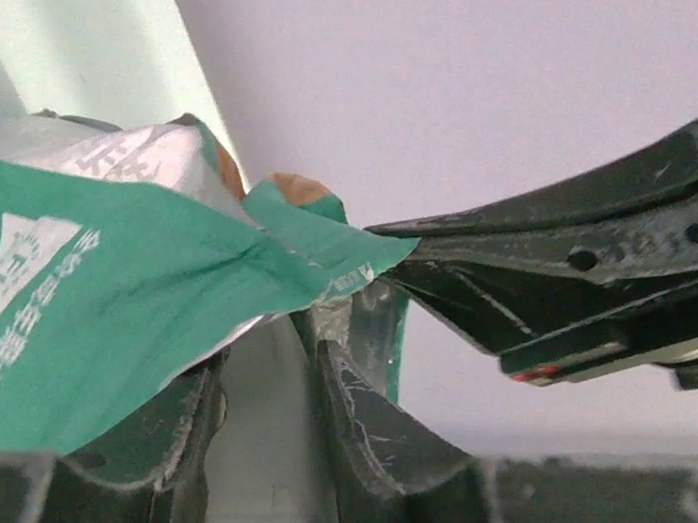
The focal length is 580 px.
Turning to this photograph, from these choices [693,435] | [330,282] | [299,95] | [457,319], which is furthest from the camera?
[693,435]

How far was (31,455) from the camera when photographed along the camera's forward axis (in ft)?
0.106

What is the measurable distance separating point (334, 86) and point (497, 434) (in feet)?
1.901

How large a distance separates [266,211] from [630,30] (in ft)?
1.901

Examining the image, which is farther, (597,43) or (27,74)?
(597,43)

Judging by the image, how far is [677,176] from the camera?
203 millimetres

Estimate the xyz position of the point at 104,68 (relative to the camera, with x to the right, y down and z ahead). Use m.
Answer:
(-0.229, -0.180, 0.517)

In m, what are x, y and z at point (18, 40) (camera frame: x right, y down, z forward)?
(-0.263, -0.176, 0.431)

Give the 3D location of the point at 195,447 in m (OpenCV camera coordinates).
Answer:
(-0.021, 0.026, 0.076)

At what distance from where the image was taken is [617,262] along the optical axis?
0.201m

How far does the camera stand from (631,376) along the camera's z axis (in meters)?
0.799

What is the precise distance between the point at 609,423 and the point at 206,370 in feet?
2.803

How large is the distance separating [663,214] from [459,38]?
51.3 centimetres

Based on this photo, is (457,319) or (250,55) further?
(250,55)

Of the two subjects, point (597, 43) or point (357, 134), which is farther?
point (357, 134)

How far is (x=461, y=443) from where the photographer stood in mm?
945

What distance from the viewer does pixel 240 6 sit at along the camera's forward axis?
0.702 meters

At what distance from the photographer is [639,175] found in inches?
8.29

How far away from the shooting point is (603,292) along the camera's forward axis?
21.6cm

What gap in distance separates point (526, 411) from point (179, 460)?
0.877 metres

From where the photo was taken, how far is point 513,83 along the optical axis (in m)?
0.667

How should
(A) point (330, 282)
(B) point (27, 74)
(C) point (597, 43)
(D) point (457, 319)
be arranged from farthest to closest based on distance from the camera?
1. (C) point (597, 43)
2. (B) point (27, 74)
3. (D) point (457, 319)
4. (A) point (330, 282)

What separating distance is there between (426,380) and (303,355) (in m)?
0.795
